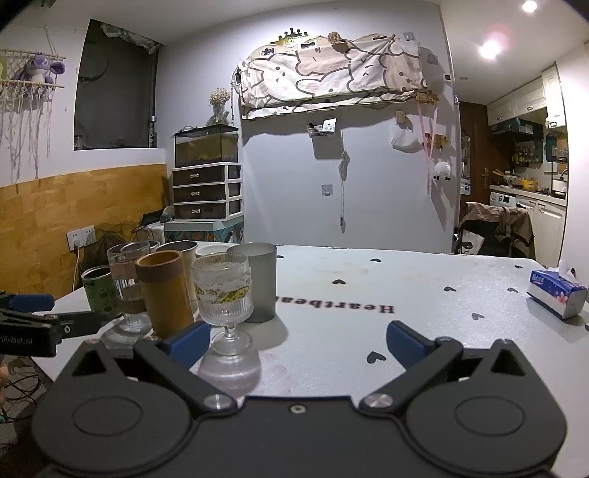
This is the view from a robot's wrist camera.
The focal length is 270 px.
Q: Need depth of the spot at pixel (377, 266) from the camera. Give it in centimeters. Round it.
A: 64 centimeters or so.
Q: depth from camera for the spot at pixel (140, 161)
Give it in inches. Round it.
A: 53 inches or so.
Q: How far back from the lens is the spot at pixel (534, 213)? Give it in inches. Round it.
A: 67 inches from the camera.
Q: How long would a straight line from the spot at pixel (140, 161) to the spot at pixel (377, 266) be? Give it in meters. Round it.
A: I get 1.44 meters.
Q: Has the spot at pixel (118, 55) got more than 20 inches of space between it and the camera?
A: yes
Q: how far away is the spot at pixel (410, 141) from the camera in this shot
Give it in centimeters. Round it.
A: Approximately 116 centimeters.
